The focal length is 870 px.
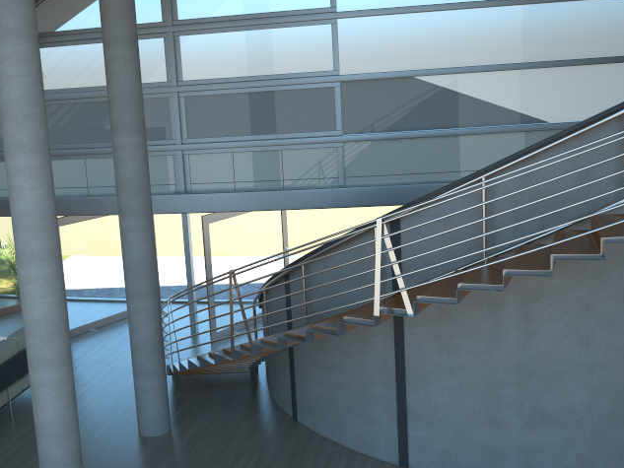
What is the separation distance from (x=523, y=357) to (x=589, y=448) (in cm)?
98

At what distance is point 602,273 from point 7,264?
1112cm

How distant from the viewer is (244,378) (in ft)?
38.2

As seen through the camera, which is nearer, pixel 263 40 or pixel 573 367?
pixel 573 367

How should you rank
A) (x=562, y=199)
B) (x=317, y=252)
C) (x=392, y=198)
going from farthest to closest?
(x=392, y=198)
(x=317, y=252)
(x=562, y=199)

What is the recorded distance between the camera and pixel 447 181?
1285cm

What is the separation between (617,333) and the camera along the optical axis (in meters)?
7.80

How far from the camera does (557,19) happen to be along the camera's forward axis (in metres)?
12.6

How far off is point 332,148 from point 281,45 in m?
1.68

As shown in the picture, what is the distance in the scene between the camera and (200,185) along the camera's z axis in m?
13.4

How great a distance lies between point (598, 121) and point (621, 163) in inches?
16.6

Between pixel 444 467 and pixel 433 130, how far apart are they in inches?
225

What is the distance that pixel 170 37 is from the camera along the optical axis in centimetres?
1298

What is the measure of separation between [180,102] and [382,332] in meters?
5.98

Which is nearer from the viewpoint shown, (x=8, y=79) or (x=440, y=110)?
(x=8, y=79)

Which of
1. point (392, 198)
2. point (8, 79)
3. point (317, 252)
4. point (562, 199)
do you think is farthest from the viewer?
point (392, 198)

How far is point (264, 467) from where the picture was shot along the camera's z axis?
354 inches

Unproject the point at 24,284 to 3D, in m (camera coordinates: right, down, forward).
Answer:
(-2.43, 0.43, 7.21)

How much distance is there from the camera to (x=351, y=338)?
9.06 metres

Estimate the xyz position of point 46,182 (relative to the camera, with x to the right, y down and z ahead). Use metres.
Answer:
(-2.21, -0.43, 7.13)

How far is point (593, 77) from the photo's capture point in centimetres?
1281

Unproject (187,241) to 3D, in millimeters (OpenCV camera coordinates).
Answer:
(-1940, 123, 13541)

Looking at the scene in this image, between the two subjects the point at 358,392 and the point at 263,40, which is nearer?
the point at 358,392
